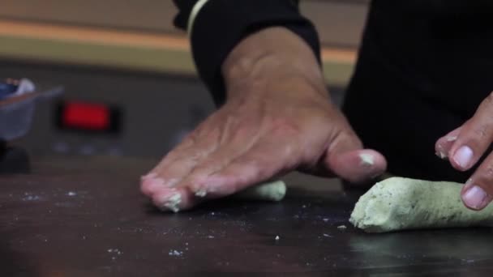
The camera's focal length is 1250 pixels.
<question>Please, the length of the red indicator light at (86,116)?</question>
<answer>0.06 m</answer>
